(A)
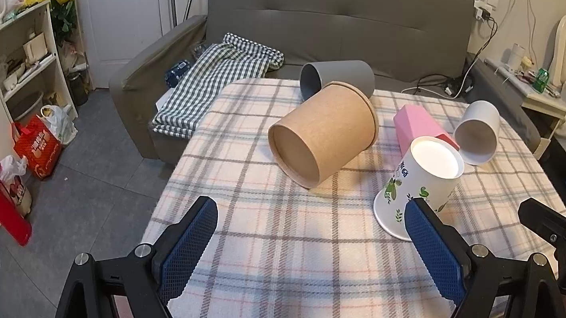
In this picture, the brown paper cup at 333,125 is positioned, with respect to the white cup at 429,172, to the left.
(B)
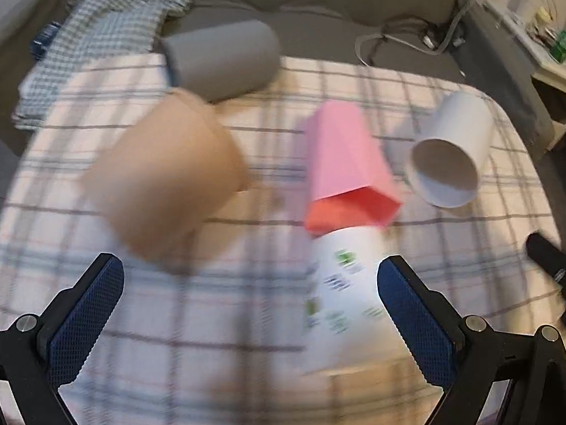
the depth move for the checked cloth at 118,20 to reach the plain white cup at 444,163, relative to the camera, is closer
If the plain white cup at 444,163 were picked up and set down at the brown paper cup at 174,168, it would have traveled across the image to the left.
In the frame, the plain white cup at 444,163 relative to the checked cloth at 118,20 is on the right.
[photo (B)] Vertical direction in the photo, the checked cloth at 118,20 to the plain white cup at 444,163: down.
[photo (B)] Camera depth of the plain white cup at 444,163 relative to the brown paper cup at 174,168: farther.
